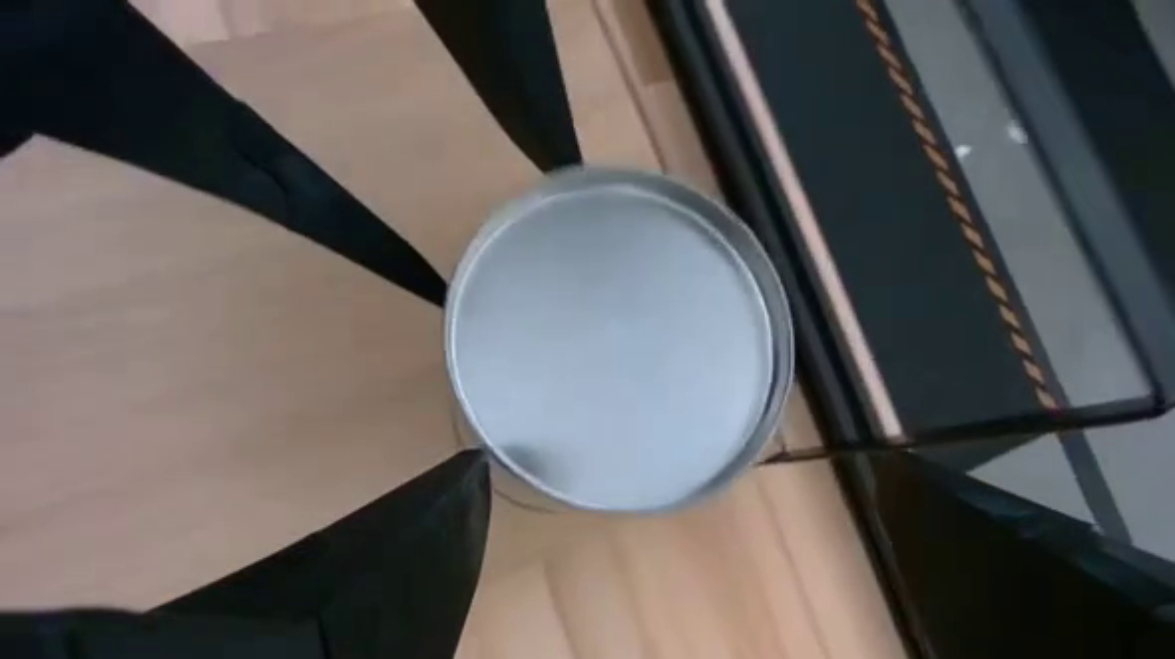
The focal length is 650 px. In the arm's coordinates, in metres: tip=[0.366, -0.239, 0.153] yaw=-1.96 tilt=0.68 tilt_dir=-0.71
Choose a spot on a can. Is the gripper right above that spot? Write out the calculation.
Can: pixel (618, 321)
Spot straight below the gripper: (671, 478)
Gap right in the picture ≈ -0.010 m
Gap up in the picture ≈ 0.029 m
Picture right, in the arm's axes = (cos(yaw), sin(yaw)) = (cos(-1.96), sin(-1.96)) = (-0.379, -0.925)
Picture up, in the arm's axes = (-sin(yaw), cos(yaw)) = (0.925, -0.379)
Move = gap right · picture right + gap up · picture up = -0.010 · (-0.379, -0.925) + 0.029 · (0.925, -0.379) = (0.031, -0.002) m
Goal = tip + move = (0.366, -0.239) + (0.031, -0.002) = (0.397, -0.241) m
Length of the move = √(0.031² + (-0.002)²) = 0.031 m
Lined up (within 0.02 m)? 0.031 ≥ 0.02, so no
